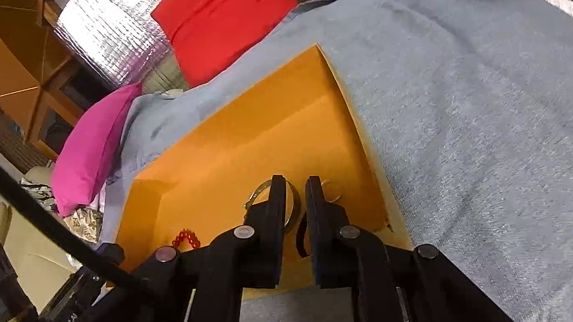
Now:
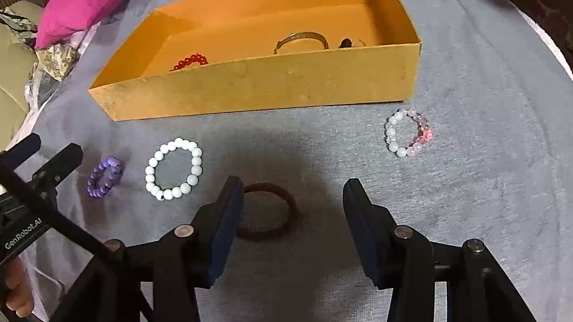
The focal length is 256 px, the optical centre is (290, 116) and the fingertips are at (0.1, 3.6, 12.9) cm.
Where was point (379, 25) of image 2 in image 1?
[347, 122]
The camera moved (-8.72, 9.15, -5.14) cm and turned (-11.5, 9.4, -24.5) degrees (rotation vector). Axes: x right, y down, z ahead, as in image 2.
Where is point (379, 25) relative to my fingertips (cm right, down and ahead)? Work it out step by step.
Same point in image 1: (347, 122)
Lens distortion: too large to triangulate
Estimated depth ≈ 29.0 cm
Right of the camera ≈ 11.0 cm
Down from the camera ≈ -11.4 cm
From the fingertips = (right, down, depth) - fingertips = (11.0, -11.4, 29.0) - (0.1, 3.6, 12.9) = (10.9, -15.0, 16.1) cm
Would closing now pinch that exact spot? no
